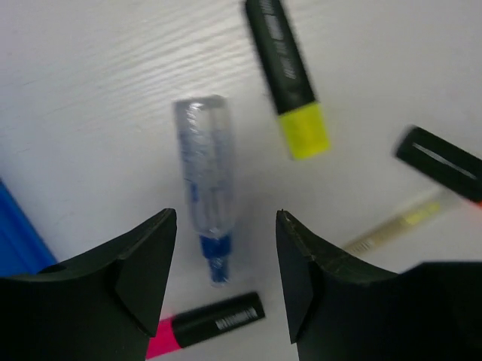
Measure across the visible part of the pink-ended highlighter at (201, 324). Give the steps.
Physical size ≈ 2.6 cm
Edges: (196, 309), (207, 339)
Size in the image = √((207 - 196)² + (339 - 309)²) = 32 px
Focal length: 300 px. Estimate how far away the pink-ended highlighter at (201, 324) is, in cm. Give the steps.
Depth = focal length · physical size / size in the image = 300 · 2.6 / 32 = 24.4 cm
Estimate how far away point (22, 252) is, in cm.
21.1
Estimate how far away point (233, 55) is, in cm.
19.3
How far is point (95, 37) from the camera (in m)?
0.190
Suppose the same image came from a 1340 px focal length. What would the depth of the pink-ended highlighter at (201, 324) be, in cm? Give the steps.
Depth = focal length · physical size / size in the image = 1340 · 2.6 / 32 = 108.9 cm
